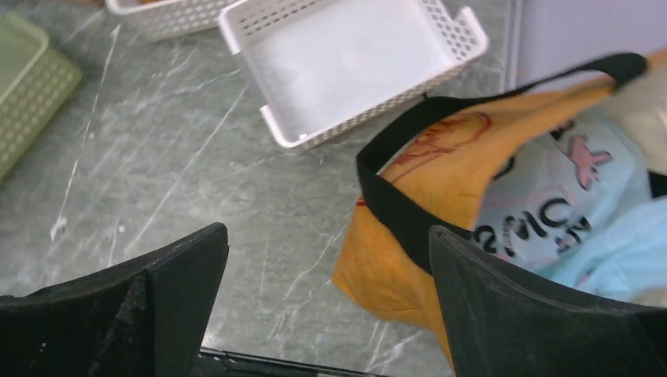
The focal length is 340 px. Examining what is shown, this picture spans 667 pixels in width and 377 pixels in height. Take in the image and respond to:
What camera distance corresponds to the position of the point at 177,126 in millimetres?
494

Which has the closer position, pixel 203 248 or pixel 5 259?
pixel 203 248

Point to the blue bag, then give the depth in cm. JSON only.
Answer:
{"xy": [570, 208], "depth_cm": 24.2}

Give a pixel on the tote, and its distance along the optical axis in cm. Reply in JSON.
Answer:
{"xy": [440, 177], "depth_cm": 23.2}

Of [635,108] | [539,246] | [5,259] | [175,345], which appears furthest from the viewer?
[5,259]

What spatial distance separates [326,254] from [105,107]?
0.38m

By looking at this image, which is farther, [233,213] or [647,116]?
[233,213]

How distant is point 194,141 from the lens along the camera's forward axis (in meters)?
0.49

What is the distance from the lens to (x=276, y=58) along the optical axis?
0.51 meters

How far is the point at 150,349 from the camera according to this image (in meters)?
0.09

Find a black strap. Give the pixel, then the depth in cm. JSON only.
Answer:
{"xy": [393, 206], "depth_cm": 24.1}

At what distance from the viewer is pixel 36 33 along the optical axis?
1.349ft

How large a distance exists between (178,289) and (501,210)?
225 mm

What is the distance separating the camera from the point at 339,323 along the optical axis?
0.47 metres

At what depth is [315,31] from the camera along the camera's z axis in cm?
52.1

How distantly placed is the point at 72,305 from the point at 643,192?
0.35m

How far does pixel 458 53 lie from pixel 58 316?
524mm

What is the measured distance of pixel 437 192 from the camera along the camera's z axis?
0.23m

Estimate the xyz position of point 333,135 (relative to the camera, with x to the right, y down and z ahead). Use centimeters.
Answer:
(-0.8, -7.4, 49.2)

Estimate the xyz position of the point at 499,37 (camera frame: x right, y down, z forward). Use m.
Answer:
(0.266, -0.250, 0.565)
